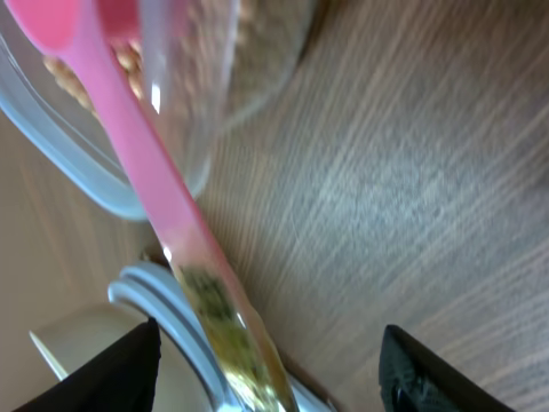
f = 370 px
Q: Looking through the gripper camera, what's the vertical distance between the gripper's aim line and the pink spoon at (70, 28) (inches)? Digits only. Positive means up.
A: 2.9
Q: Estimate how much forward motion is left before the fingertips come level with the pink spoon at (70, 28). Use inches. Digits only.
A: 0.3
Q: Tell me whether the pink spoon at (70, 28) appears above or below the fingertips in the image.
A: above
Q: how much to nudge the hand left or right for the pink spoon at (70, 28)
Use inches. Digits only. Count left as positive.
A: 1.5
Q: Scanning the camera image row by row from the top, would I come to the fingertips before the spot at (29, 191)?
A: no
